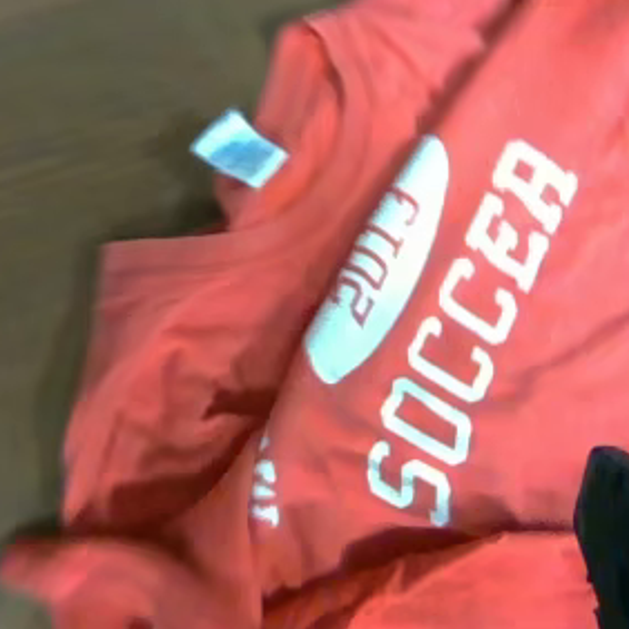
<question>Determine the physical width of the white tag. Give it in cm. Just the number.</question>
<answer>4.1</answer>
